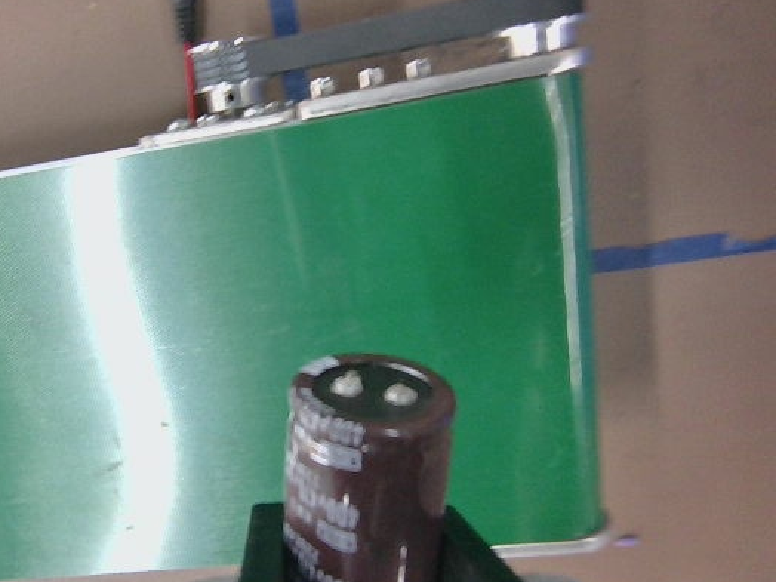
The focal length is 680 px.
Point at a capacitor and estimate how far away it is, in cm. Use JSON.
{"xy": [369, 415], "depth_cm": 12.0}
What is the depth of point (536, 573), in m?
0.312
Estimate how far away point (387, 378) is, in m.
0.134
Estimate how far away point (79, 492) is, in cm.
24.3
